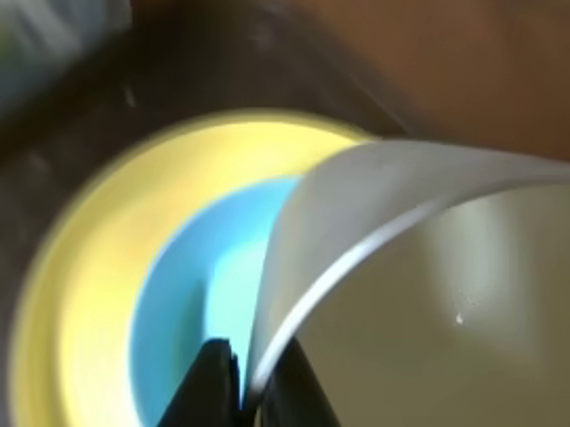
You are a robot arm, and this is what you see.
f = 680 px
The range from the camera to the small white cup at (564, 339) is 14 centimetres.
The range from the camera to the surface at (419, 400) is 14 centimetres.
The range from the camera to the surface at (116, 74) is 30 centimetres.
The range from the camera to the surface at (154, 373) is 23 centimetres.
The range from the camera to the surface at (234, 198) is 24 centimetres.
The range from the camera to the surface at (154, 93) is 30 centimetres.
